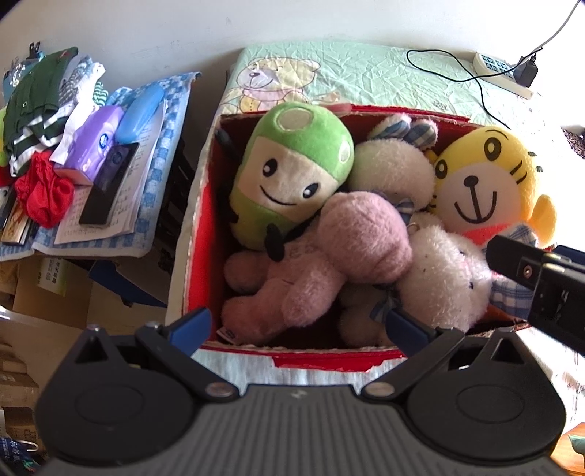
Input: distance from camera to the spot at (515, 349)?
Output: Depth: 0.065 m.
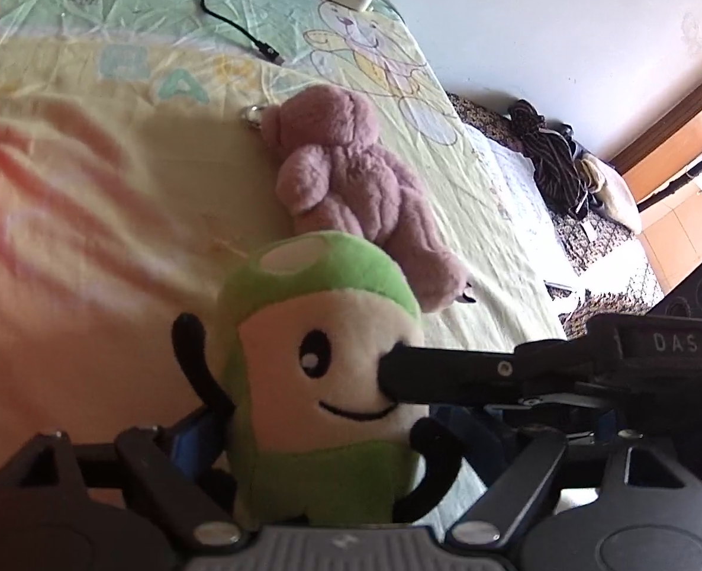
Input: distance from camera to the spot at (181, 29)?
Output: Depth: 0.286 m.
